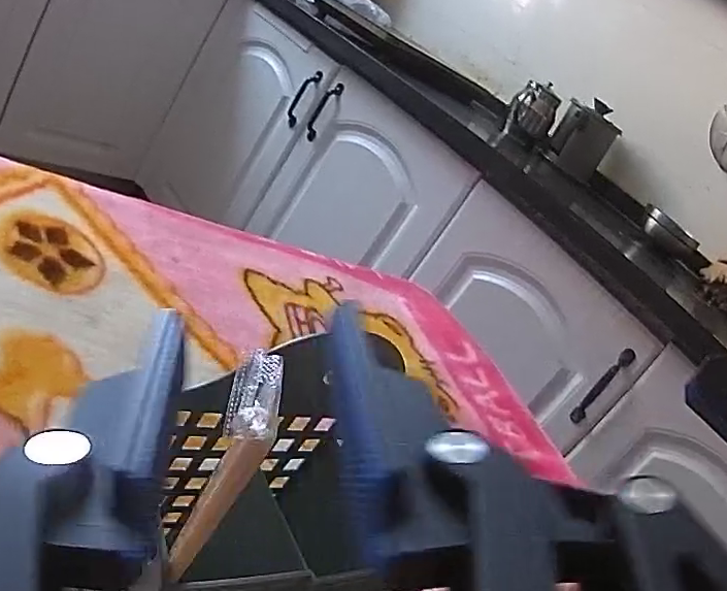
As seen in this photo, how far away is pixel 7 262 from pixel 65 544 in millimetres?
387

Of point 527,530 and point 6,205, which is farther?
point 6,205

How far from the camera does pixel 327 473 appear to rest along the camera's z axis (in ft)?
0.935

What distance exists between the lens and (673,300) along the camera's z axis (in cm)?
75.7

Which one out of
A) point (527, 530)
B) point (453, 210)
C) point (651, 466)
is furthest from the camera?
point (453, 210)

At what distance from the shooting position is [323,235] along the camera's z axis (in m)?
1.175

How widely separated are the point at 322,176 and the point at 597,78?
72.6cm

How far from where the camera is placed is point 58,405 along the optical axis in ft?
1.082

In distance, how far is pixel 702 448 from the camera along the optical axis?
29.04 inches

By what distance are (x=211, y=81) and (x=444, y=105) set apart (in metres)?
0.641

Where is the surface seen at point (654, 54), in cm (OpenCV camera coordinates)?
(69.5, -51.4, 128.9)

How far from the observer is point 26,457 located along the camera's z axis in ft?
0.245

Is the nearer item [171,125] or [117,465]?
[117,465]

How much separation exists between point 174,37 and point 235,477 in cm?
143.5

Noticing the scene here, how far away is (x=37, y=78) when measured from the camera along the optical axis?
122.0 centimetres

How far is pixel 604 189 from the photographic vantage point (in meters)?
1.350

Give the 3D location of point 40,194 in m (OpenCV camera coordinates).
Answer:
(-0.267, -0.079, 0.475)
